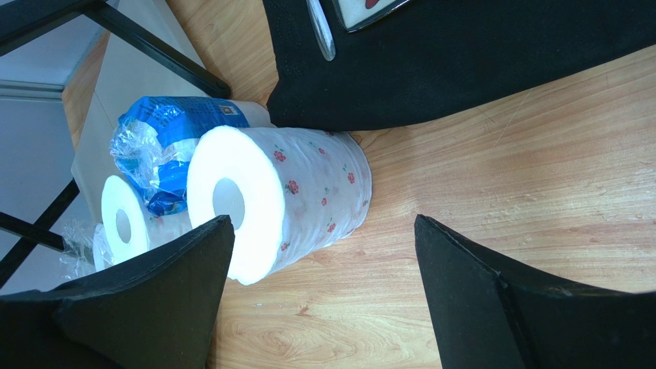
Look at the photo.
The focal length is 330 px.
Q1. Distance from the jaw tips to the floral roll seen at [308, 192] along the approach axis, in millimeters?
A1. 54

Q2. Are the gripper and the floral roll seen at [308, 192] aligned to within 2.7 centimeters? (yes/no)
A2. no

